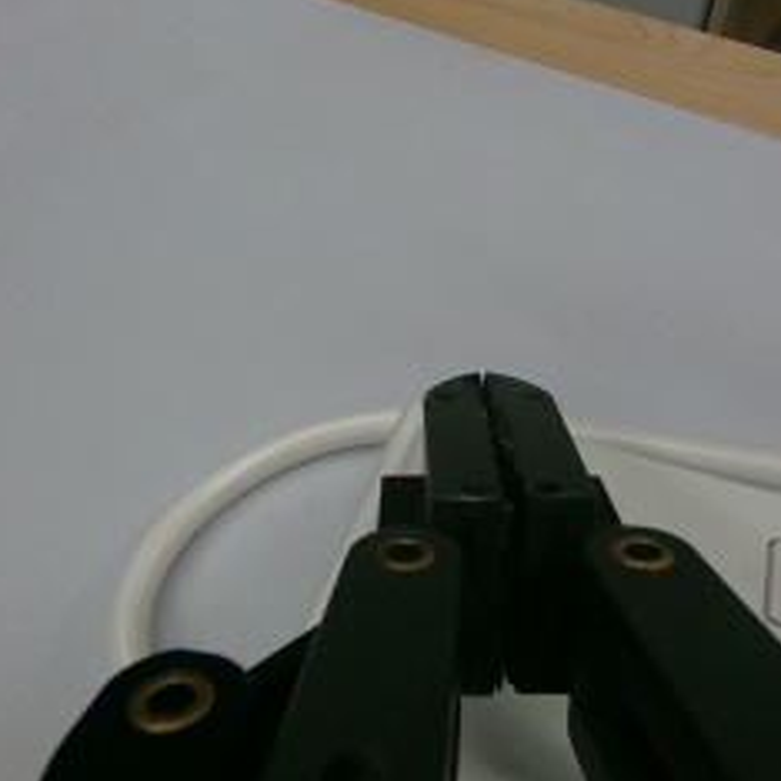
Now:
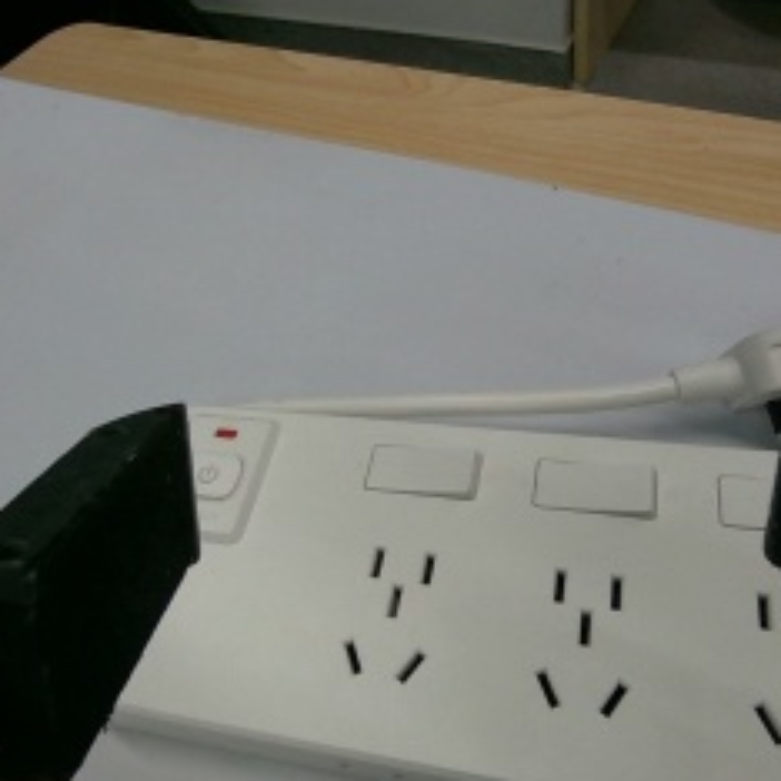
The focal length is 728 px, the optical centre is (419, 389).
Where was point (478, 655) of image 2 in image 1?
out of view
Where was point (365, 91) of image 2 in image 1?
[588, 33]
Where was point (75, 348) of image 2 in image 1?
[193, 273]
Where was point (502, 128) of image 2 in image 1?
[779, 105]
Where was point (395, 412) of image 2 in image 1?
[747, 474]
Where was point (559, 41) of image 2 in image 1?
hidden
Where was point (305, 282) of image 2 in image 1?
[544, 244]
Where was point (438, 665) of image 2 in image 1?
out of view
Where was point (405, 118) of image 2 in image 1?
[645, 71]
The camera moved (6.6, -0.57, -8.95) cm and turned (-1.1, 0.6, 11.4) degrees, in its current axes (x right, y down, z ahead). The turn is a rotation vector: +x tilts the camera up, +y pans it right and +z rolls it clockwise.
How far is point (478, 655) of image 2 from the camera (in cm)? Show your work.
Same point in image 1: out of view, so can't triangulate
Depth by eye ≈ 16.1 cm
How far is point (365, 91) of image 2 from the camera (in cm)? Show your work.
Same point in image 1: (588, 33)
Lens distortion: small
With the camera's turn undone = (588, 33) rotated by (1.1, -0.6, -11.4) degrees = (506, -10)
Parallax in x = 506 - 365 = 141 px
Pixels from centre = 506 - 419 = 87 px
Depth = (focal length × move right - pixels from centre × move ahead) / parallax = (728 × 6.6 - 87 × (-8.95)) / 141 = (4804.8 - (-778.65)) / 141 = 5583.45 / 141 = 39.6 cm
